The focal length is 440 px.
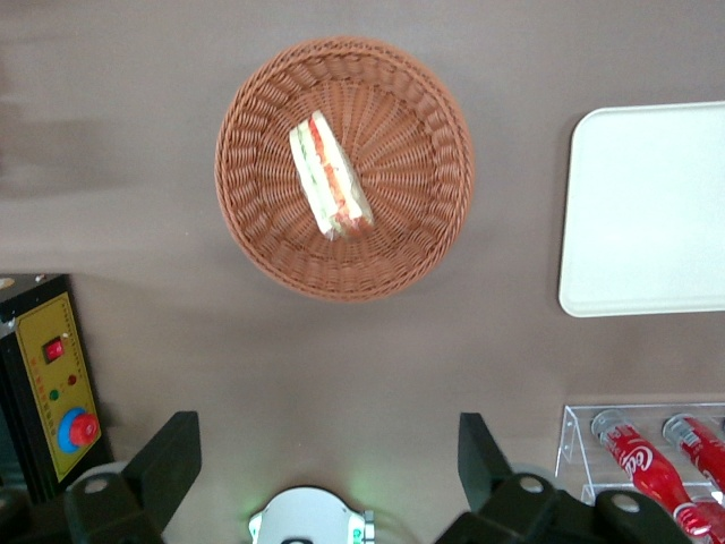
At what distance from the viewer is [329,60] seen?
46.7cm

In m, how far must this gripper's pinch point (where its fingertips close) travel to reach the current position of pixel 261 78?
0.410

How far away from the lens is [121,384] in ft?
2.112

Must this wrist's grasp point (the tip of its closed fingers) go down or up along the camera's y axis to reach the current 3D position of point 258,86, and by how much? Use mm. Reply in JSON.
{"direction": "up", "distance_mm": 256}

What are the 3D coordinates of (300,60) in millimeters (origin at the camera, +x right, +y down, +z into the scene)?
(-68, -227, 458)

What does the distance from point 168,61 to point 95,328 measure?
37.2cm

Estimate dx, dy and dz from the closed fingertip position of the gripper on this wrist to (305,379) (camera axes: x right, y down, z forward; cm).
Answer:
(-7.6, 9.5, 47.5)

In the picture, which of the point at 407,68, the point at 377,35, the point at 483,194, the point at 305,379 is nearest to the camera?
the point at 407,68

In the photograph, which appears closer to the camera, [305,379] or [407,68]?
[407,68]

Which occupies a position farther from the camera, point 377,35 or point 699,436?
point 699,436

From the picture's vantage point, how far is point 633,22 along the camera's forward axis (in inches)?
19.43

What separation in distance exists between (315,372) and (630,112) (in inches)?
20.63

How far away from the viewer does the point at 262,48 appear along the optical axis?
1.660 feet

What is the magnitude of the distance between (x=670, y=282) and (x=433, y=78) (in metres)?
0.419

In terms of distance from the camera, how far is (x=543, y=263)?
58.2cm

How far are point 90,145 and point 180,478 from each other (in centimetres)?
54.5

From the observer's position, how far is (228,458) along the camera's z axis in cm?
68.3

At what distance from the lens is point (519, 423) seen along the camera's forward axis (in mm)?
658

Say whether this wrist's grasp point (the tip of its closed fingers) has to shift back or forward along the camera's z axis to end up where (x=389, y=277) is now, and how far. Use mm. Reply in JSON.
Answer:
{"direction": "forward", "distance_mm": 381}

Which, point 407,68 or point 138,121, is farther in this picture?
point 138,121

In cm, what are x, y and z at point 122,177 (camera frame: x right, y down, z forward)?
(-30.7, -12.7, 55.2)

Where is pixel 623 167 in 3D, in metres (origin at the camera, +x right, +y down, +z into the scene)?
(0.319, -0.137, 0.541)

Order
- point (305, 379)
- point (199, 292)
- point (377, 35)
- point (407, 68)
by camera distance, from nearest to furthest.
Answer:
1. point (407, 68)
2. point (377, 35)
3. point (199, 292)
4. point (305, 379)

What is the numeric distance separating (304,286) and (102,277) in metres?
0.287

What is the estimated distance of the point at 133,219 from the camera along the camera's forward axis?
56.8cm

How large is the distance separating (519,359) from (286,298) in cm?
34.1

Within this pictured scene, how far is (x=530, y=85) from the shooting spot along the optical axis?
1.691 feet
